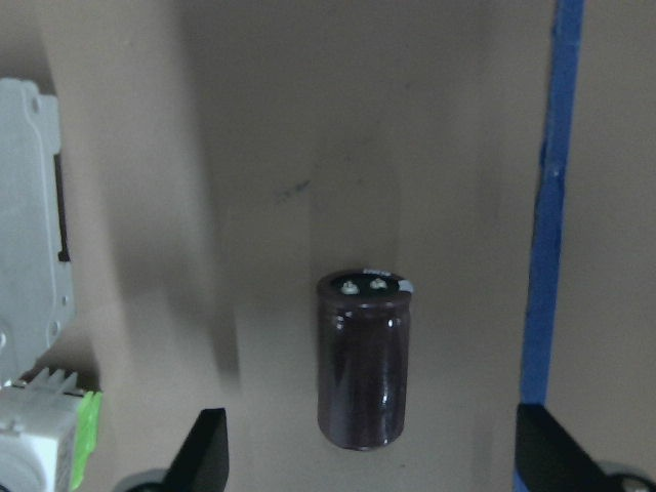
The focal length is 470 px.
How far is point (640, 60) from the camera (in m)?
0.148
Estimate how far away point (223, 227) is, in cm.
15.6
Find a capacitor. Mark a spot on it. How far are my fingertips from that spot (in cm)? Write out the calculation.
Where the fingertips would meet: at (367, 417), depth ≈ 16.0 cm
Capacitor: at (363, 302), depth ≈ 14.0 cm
Ahead = object depth - fingertip depth = 14.0 - 16.0 = -2.0 cm
Right of the fingertips ≈ -0.3 cm
Down from the fingertips ≈ -4.1 cm
Straight-line distance = √(ahead² + right² + down²) = √((-2.0)² + (-0.3)² + (-4.1)²) = 4.6 cm
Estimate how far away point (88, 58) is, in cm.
13.9
